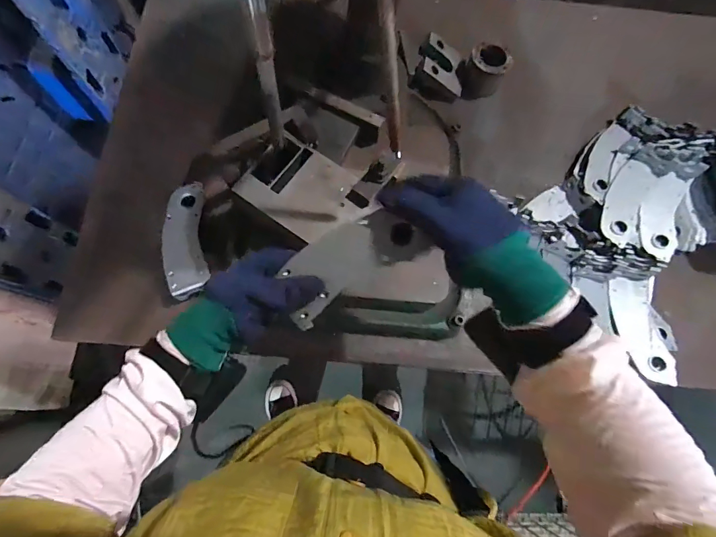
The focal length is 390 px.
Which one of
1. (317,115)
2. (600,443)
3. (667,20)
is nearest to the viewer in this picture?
(600,443)

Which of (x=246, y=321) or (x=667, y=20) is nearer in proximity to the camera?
(x=246, y=321)

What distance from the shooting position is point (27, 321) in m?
0.94

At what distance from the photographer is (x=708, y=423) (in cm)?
129.0

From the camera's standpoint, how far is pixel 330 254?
0.40 m

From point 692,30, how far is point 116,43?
1181 mm

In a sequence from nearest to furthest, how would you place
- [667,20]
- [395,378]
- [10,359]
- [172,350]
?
[172,350]
[667,20]
[10,359]
[395,378]

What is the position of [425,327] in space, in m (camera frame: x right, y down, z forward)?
(0.103, 0.090, 0.613)

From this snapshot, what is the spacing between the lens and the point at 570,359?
295 mm

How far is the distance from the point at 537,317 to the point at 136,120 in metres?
0.69

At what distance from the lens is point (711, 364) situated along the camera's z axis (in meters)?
0.72

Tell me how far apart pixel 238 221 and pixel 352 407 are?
344 millimetres

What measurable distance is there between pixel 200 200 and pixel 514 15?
67.0cm

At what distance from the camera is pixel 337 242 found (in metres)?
0.39

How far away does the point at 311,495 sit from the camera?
247mm

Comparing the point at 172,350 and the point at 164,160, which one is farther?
the point at 164,160

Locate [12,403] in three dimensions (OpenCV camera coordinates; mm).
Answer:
(-822, 319, 913)

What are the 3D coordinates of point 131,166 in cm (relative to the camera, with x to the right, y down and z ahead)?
(-37.9, -17.1, 64.4)

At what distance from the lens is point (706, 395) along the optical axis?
4.205 ft

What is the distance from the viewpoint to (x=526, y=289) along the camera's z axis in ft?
1.03

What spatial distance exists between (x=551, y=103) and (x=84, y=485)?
0.88 meters

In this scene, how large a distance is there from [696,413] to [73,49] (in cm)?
194.4

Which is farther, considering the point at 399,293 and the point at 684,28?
the point at 684,28
